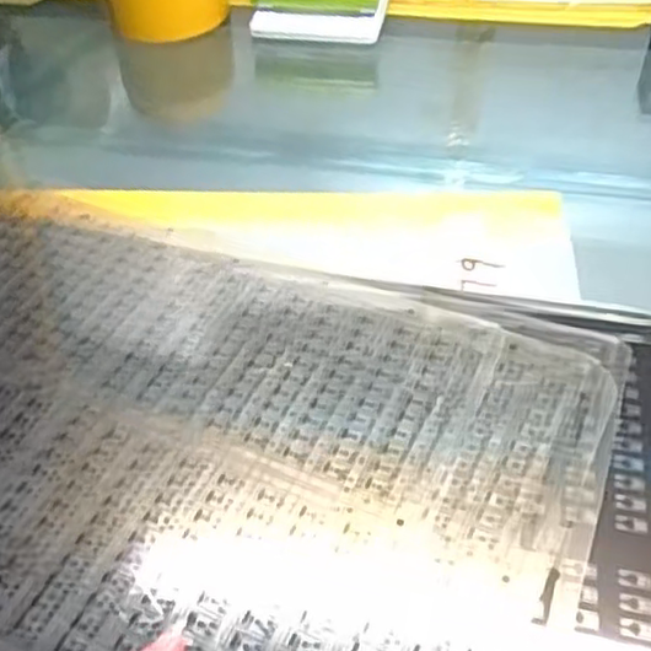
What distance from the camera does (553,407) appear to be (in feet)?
1.205

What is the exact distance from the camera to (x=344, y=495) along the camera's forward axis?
33.2 centimetres

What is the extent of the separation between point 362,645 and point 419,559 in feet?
0.133

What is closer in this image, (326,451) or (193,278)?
(326,451)

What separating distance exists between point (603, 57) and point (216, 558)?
56.6 centimetres

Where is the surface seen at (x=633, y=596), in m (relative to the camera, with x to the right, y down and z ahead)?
(0.112, 0.099, 0.304)

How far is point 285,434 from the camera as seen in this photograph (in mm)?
356

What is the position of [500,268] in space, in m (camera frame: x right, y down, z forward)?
(0.092, -0.030, 0.435)

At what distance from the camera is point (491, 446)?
0.351 metres

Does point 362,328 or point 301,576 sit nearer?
point 301,576

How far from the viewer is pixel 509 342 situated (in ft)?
1.292

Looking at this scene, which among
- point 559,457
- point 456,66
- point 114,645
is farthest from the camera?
point 456,66

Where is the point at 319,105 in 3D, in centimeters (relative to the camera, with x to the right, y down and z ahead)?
(-0.5, -20.0, 73.8)

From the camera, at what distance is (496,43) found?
2.245 feet

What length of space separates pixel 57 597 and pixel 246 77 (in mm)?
533

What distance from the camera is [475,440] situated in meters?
0.353

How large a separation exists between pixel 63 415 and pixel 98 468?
36 millimetres

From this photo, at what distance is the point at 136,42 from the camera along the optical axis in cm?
65.3

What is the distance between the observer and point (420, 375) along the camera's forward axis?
37.9cm

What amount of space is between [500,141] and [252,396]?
0.478 metres

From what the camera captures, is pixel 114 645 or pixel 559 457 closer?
pixel 114 645

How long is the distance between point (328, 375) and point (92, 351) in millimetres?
117

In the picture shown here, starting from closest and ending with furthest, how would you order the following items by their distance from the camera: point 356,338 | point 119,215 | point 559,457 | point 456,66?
point 559,457, point 356,338, point 119,215, point 456,66
